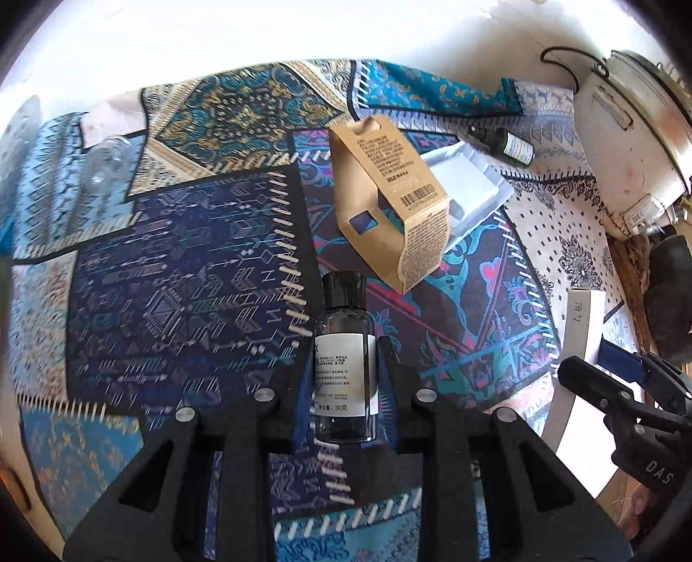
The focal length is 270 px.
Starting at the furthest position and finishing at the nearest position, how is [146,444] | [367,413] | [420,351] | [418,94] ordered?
[418,94]
[420,351]
[367,413]
[146,444]

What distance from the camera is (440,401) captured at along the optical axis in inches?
2.87

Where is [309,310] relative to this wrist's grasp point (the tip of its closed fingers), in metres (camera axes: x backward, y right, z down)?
(-0.030, -0.022, -0.016)

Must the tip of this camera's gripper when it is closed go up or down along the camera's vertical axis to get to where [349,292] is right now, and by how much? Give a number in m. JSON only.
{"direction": "up", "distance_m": 0.029}

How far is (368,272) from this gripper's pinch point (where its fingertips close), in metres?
0.06

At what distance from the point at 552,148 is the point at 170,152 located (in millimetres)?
441

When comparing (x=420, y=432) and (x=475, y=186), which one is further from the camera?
(x=475, y=186)

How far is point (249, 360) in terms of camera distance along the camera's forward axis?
143 millimetres

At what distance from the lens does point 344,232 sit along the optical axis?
7.33 inches

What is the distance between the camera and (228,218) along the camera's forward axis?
0.18 m

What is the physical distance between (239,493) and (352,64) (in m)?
0.34

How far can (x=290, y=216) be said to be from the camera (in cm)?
18.6

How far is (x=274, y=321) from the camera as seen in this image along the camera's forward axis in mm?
154

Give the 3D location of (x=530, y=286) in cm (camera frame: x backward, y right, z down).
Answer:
(-19.8, 16.5, 0.7)

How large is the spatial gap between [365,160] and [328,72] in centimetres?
19.0

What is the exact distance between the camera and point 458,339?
16.8 centimetres

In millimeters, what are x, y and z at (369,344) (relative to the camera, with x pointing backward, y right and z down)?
(-107, 9, 27)

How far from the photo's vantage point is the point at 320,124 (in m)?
0.24

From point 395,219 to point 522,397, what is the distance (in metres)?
0.17

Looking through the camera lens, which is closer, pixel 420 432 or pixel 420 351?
pixel 420 432

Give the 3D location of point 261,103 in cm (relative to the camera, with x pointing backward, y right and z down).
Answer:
(-23.1, -9.2, -18.9)

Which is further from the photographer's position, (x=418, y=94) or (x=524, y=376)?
(x=418, y=94)

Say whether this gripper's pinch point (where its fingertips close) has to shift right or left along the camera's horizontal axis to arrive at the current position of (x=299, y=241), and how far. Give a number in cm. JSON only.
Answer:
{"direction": "left", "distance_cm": 3.2}

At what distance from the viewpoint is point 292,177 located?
20.1 centimetres

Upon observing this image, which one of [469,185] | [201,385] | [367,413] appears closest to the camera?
[367,413]

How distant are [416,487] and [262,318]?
0.473ft

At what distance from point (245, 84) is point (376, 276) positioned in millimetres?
233
